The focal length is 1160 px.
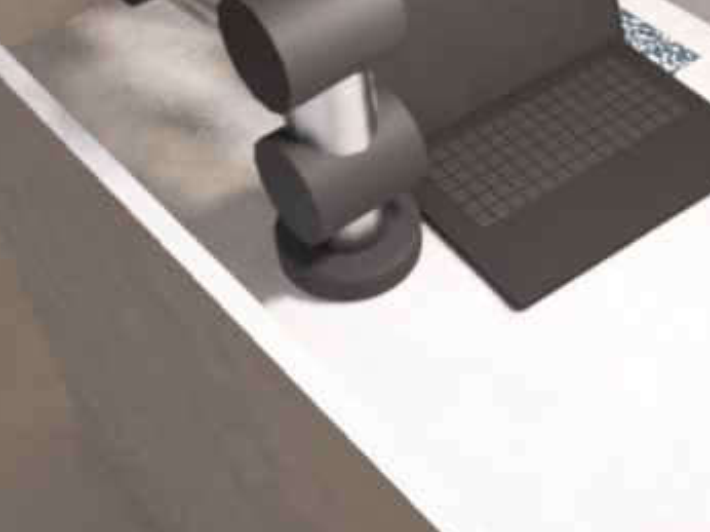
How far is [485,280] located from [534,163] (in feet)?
0.487

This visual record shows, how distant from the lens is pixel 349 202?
96.6 centimetres

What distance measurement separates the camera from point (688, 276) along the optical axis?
3.416 ft

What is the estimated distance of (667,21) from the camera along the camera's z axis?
4.183 feet

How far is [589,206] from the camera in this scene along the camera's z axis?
1086 mm

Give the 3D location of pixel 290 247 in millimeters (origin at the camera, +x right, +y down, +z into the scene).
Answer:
(-58, -17, 1053)

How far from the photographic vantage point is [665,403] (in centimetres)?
95.9

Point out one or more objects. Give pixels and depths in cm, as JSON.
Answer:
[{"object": "laptop", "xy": [544, 95], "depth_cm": 118.9}]

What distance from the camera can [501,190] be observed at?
43.57 inches

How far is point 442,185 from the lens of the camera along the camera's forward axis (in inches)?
43.94

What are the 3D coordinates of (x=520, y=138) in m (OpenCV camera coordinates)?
(0.165, -0.127, 1.150)

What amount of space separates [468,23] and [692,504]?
1.642ft

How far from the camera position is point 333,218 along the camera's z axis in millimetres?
964
